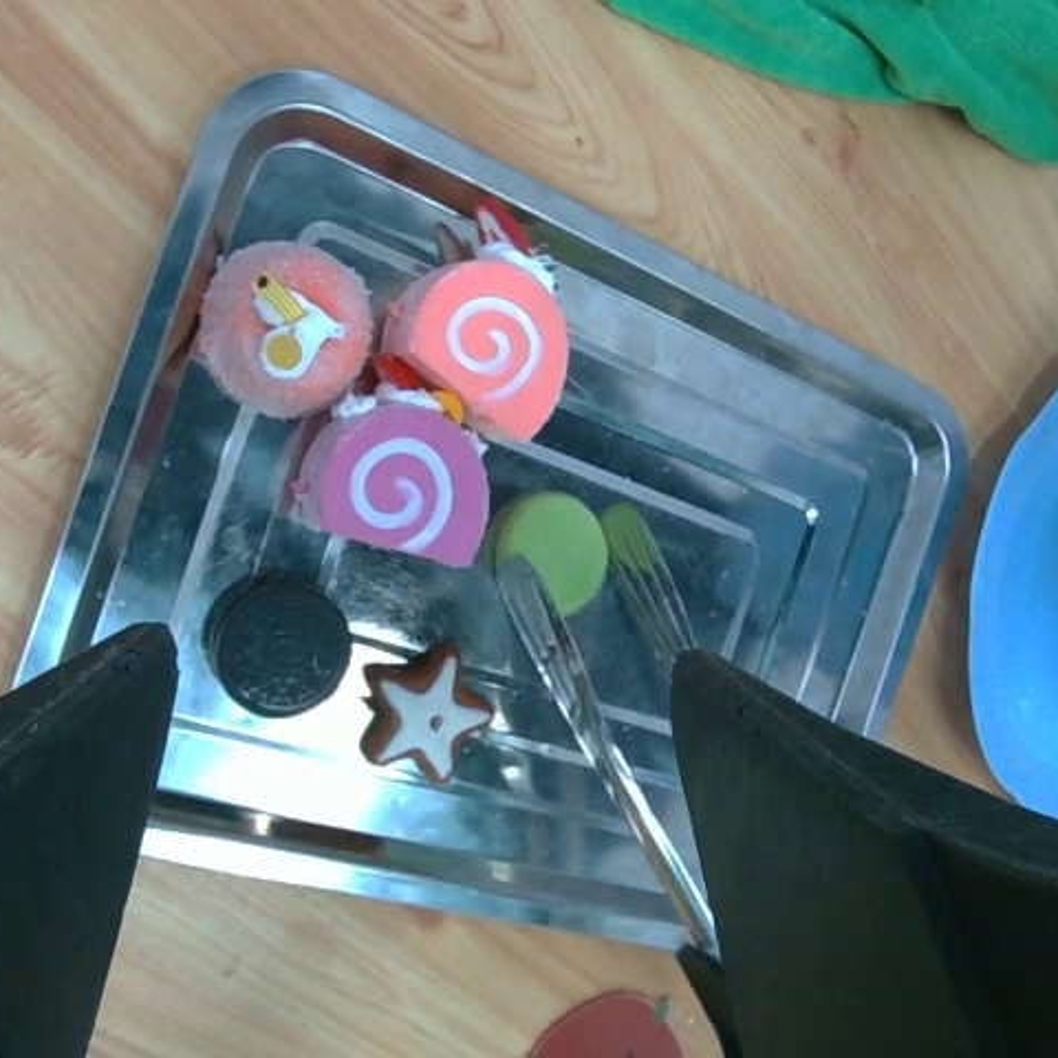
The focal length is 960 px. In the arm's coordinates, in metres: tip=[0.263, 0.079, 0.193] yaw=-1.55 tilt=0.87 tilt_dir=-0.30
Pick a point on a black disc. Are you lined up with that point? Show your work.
Black disc: pixel (274, 622)
Spot straight below the gripper: (233, 558)
Error right in the picture ≈ 0.012 m
Error up in the picture ≈ -0.020 m
Picture right, in the arm's axes = (cos(yaw), sin(yaw)) = (cos(-1.55), sin(-1.55)) = (0.021, -1.000)
Picture up, in the arm's axes = (-sin(yaw), cos(yaw)) = (1.000, 0.021)
Move = error right × picture right + error up × picture up = 0.012 × (0.021, -1.000) + (-0.020) × (1.000, 0.021) = (-0.020, -0.012) m
New position = tip + move = (0.263, 0.079) + (-0.020, -0.012) = (0.243, 0.067) m
Distance to move = √((-0.020)² + (-0.012)²) = 0.023 m
Lined up (within 0.02 m)? 0.023 ≥ 0.02, so no
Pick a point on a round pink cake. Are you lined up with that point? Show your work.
Round pink cake: pixel (287, 391)
Spot straight below the gripper: (233, 558)
Error right in the picture ≈ 0.011 m
Error up in the picture ≈ 0.054 m
Picture right, in the arm's axes = (cos(yaw), sin(yaw)) = (cos(-1.55), sin(-1.55)) = (0.021, -1.000)
Picture up, in the arm's axes = (-sin(yaw), cos(yaw)) = (1.000, 0.021)
Move = error right × picture right + error up × picture up = 0.011 × (0.021, -1.000) + 0.054 × (1.000, 0.021) = (0.054, -0.010) m
New position = tip + move = (0.263, 0.079) + (0.054, -0.010) = (0.317, 0.069) m
Distance to move = √(0.054² + (-0.010)²) = 0.055 m
Lined up (within 0.02 m)? 0.055 ≥ 0.02, so no
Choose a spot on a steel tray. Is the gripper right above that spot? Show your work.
Steel tray: pixel (781, 450)
Spot straight below the gripper: (233, 558)
Error right in the picture ≈ 0.225 m
Error up in the picture ≈ 0.042 m
Picture right, in the arm's axes = (cos(yaw), sin(yaw)) = (cos(-1.55), sin(-1.55)) = (0.021, -1.000)
Picture up, in the arm's axes = (-sin(yaw), cos(yaw)) = (1.000, 0.021)
Move = error right × picture right + error up × picture up = 0.225 × (0.021, -1.000) + 0.042 × (1.000, 0.021) = (0.047, -0.224) m
New position = tip + move = (0.263, 0.079) + (0.047, -0.224) = (0.310, -0.145) m
Distance to move = √(0.047² + (-0.224)²) = 0.229 m
Lined up (within 0.02 m)? 0.229 ≥ 0.02, so no
